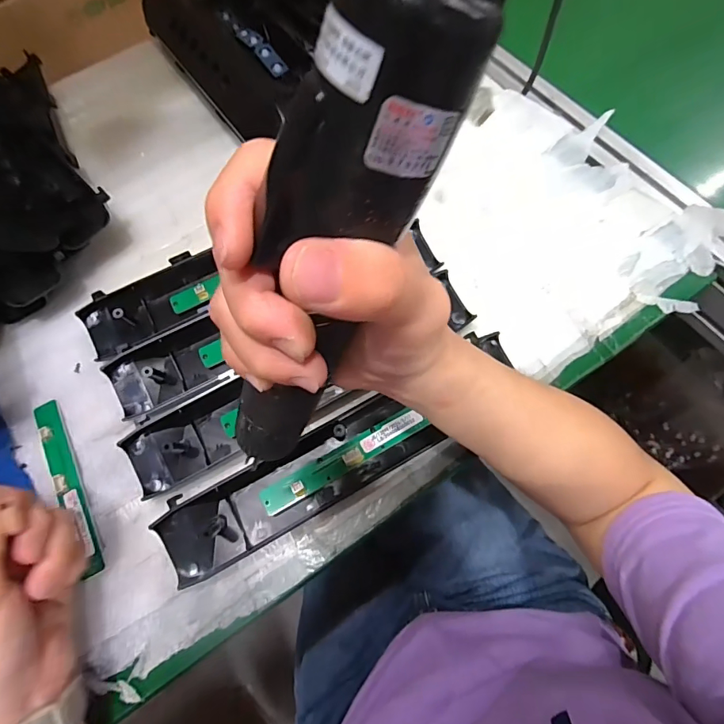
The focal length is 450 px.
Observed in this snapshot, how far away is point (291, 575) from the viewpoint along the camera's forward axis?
30.7 cm

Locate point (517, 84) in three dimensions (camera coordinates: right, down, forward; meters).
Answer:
(0.160, -0.285, 0.462)

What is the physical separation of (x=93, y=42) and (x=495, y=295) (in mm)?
1021

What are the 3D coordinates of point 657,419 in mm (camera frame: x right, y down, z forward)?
(613, 119, 935)

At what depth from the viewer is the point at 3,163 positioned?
1.211ft

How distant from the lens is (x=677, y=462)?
34.74 inches

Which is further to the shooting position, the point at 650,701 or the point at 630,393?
the point at 630,393

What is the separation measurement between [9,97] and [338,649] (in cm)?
63.0

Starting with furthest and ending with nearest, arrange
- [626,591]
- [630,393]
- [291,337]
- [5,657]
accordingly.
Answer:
[630,393] > [626,591] > [5,657] > [291,337]

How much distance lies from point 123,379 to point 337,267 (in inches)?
11.88

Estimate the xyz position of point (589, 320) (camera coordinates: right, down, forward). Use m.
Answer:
(0.185, -0.034, 0.366)

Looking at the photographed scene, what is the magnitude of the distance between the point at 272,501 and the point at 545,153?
391mm

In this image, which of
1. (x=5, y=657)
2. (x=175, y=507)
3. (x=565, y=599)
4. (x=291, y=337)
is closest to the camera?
(x=291, y=337)

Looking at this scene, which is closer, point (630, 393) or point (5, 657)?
point (5, 657)

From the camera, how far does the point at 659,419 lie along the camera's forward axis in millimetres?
933

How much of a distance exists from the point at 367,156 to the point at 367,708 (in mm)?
436

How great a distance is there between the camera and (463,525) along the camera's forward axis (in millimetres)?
465

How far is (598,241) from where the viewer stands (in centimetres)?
38.9

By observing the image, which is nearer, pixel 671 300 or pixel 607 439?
pixel 607 439

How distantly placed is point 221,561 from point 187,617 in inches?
1.59

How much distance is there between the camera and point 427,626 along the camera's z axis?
41.0cm

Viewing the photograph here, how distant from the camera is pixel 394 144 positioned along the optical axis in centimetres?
10.4

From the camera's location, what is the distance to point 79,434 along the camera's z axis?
34.8cm
